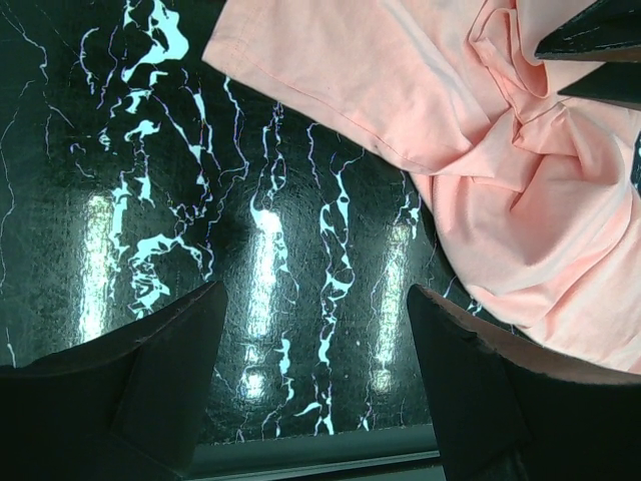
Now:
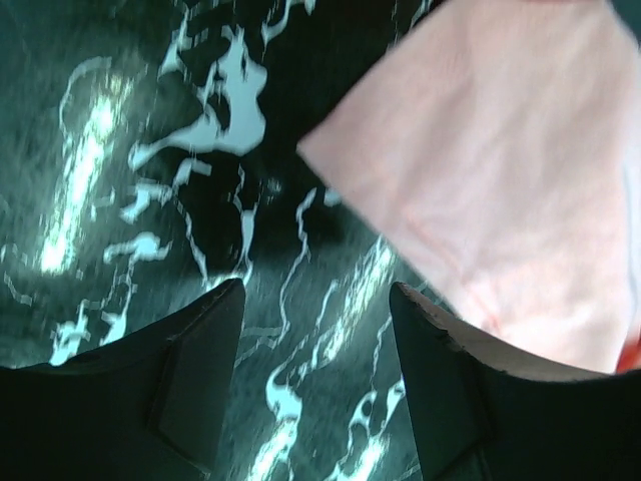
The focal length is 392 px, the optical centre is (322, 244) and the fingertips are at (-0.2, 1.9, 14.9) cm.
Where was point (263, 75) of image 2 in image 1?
[177, 14]
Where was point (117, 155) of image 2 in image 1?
[115, 77]
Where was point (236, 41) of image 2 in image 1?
[156, 0]
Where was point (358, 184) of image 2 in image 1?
[244, 70]
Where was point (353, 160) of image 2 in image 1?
[234, 56]
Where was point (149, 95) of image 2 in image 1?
[122, 41]
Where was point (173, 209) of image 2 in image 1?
[154, 100]
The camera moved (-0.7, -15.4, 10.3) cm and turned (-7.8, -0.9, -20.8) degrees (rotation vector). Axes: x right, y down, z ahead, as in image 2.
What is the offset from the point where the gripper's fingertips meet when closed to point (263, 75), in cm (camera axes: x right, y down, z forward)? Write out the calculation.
In image 1: (177, 14)
Lens distortion: small
Corrected for the turn = (177, 14) rotated by (7.8, 0.9, 20.8) degrees = (279, -103)
Parallax in y = -103 − 75 = -178 px
Pixels from centre = -103 − 244 = -347 px
Depth = (focal length × move down − pixels from centre × move ahead) / parallax = (392 × (-15.4) − (-347) × 10.3) / (-178) = (-6036.8 − (-3574.1)) / (-178) = -2462.7 / (-178) = 13.8 cm
Right of the camera = (x − centre x) × depth / focal length = (263 − 322) × 13.8 / 392 = -2.1 cm
Down from the camera = (y − centre y) × depth / focal length = (75 − 244) × 13.8 / 392 = -5.9 cm
From the fingertips = (right, down, depth) − fingertips = (-2.1, -5.9, 13.8) − (-0.2, 1.9, 14.9) = (-1.9, -7.8, -1.1) cm
If I closed now, would that point be between the fingertips? no
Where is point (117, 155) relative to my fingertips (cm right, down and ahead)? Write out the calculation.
In image 1: (115, 77)
Lens distortion: small
Corrected for the turn = (115, 77) rotated by (7.8, 0.9, 20.8) degrees = (194, -57)
Parallax in y = -57 − 155 = -212 px
Pixels from centre = -57 − 244 = -301 px
Depth = (focal length × move down − pixels from centre × move ahead) / parallax = (392 × (-15.4) − (-301) × 10.3) / (-212) = (-6036.8 − (-3100.3)) / (-212) = -2936.5 / (-212) = 13.9 cm
Right of the camera = (x − centre x) × depth / focal length = (117 − 322) × 13.9 / 392 = -7.3 cm
Down from the camera = (y − centre y) × depth / focal length = (155 − 244) × 13.9 / 392 = -3.2 cm
From the fingertips = (right, down, depth) − fingertips = (-7.3, -3.2, 13.9) − (-0.2, 1.9, 14.9) = (-7.1, -5.1, -1.0) cm
If I closed now, would that point be between the fingertips? no
